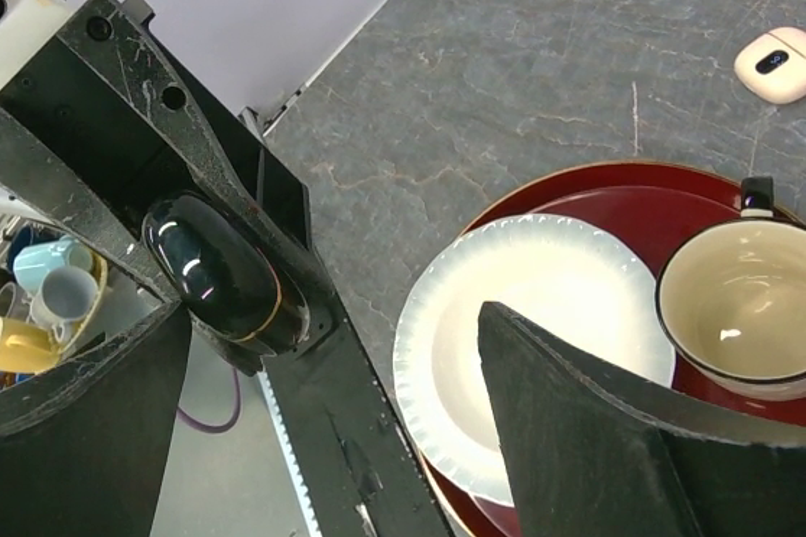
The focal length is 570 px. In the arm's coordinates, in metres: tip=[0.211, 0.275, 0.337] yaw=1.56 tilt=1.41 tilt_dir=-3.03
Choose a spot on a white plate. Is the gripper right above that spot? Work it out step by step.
White plate: pixel (561, 272)
Going straight down, the gripper lands at: (632, 450)
Error right in the picture ≈ -0.014 m
Error up in the picture ≈ 0.126 m
Picture right, in the arm's axes = (cos(yaw), sin(yaw)) = (cos(1.56), sin(1.56)) = (0.011, 1.000)
Picture up, in the arm's axes = (-sin(yaw), cos(yaw)) = (-1.000, 0.011)
Move = error right · picture right + error up · picture up = -0.014 · (0.011, 1.000) + 0.126 · (-1.000, 0.011) = (-0.126, -0.013) m
Target = tip + move = (0.211, 0.275) + (-0.126, -0.013) = (0.085, 0.262) m
Length of the move = √((-0.126)² + (-0.013)²) = 0.127 m
Lined up (within 0.02 m)? 0.127 ≥ 0.02, so no
